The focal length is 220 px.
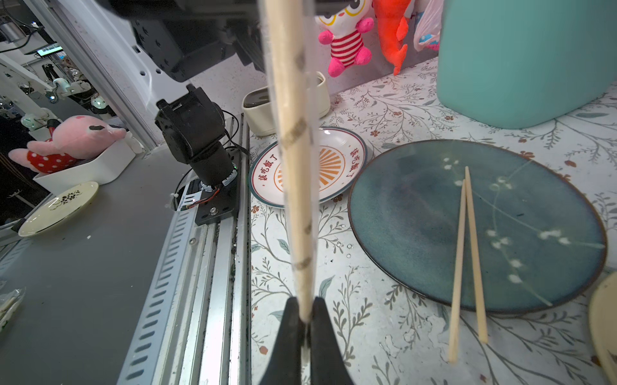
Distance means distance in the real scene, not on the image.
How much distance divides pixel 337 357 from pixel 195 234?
0.33m

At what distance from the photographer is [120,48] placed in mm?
244

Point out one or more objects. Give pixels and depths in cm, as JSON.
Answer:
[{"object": "orange sunburst", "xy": [333, 156], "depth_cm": 37.6}, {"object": "blue-green plate", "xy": [417, 226], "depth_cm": 24.0}]

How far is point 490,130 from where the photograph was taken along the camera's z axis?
0.33 metres

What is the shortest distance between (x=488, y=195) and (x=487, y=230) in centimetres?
4.7

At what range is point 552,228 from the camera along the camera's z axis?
196 mm

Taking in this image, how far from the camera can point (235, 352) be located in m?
0.21

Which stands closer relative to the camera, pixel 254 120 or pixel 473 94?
pixel 473 94

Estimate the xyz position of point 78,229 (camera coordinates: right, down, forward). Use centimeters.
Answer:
(-45.4, 7.7, 42.9)

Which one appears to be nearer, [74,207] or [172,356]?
[172,356]

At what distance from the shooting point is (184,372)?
20.4 centimetres

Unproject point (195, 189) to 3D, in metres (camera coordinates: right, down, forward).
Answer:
(-0.216, 0.001, 0.422)

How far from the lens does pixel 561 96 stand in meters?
0.28

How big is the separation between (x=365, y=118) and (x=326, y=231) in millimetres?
280

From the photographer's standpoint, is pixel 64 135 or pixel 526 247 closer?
pixel 526 247

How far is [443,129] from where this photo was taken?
1.191 ft

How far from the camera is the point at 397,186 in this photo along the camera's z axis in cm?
28.3

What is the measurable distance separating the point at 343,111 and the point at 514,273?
0.41m
